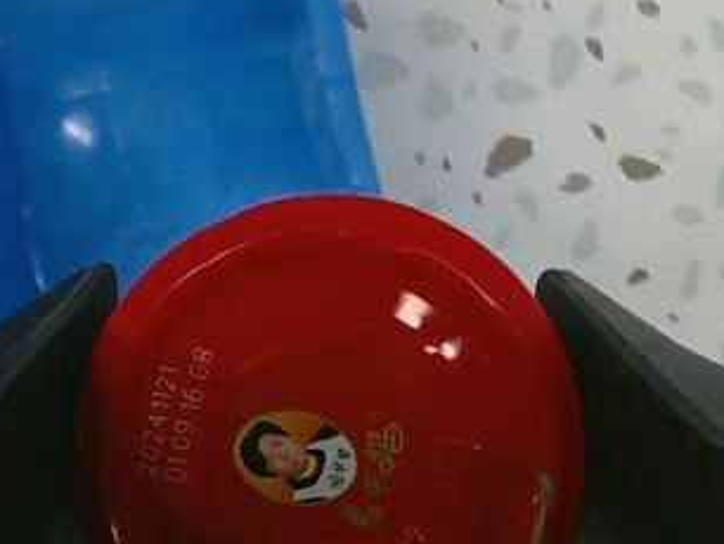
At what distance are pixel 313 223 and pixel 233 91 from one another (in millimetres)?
293

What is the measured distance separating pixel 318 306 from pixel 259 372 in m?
0.01

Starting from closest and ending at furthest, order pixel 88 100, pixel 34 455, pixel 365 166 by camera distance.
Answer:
1. pixel 34 455
2. pixel 365 166
3. pixel 88 100

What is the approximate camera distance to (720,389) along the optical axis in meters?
0.10

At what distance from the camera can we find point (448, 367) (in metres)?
0.12

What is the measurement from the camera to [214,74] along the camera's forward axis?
39.5cm

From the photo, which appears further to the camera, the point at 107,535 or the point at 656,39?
the point at 656,39

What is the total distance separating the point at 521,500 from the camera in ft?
0.39

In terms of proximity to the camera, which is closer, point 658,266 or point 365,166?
point 365,166

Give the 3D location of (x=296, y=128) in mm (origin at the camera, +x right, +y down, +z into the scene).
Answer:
(-28, -62, 397)

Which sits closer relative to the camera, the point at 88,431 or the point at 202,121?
the point at 88,431

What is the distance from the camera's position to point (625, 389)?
0.335 ft

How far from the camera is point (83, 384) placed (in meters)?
0.12

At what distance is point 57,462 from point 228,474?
0.02 meters

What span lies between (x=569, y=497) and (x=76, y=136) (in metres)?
0.32

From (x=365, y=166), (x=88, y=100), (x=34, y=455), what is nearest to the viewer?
(x=34, y=455)

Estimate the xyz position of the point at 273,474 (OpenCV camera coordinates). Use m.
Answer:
(-0.011, 0.025, 0.118)

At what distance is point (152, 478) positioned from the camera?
118 mm

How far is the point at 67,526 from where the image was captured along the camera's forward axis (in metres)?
0.12

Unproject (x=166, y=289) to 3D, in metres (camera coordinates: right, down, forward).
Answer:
(-0.024, 0.002, 0.117)

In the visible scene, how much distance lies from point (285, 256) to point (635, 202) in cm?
32.3

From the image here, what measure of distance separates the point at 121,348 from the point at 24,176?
0.975ft

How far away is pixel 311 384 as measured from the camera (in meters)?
0.12
